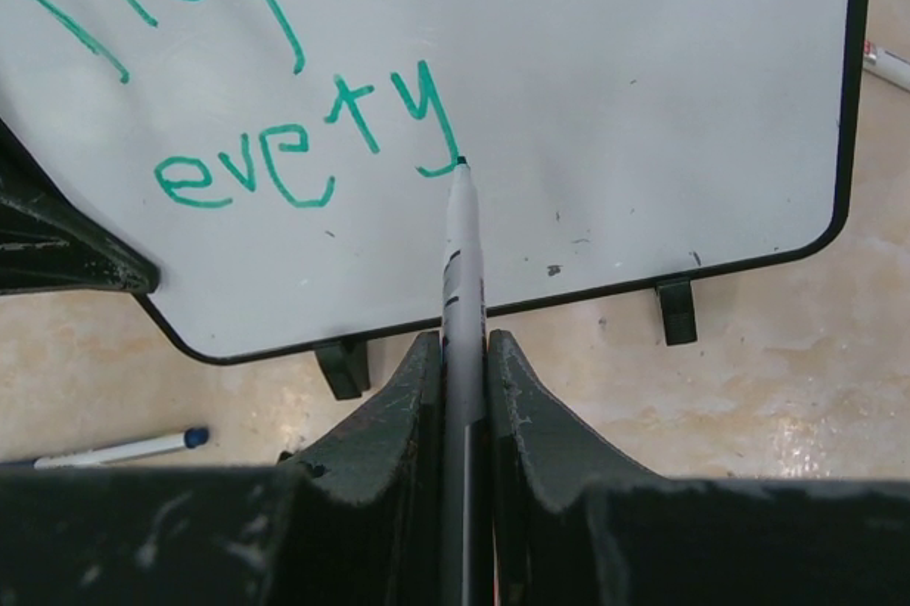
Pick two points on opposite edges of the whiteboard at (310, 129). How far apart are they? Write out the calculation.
True size ≈ 30.6 cm
Opposite edges: (11, 129), (850, 129)
Apparent size = 850 - 11 = 839 px
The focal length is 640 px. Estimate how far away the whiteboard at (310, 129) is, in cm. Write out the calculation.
Distance = focal length · true size / apparent size = 640 · 30.6 / 839 = 23.3 cm
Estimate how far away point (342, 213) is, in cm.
25.5
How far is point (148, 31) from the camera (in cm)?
21.0
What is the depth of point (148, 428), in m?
0.34
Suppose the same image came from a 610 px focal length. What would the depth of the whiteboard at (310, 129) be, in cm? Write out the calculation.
Distance = focal length · true size / apparent size = 610 · 30.6 / 839 = 22.2 cm
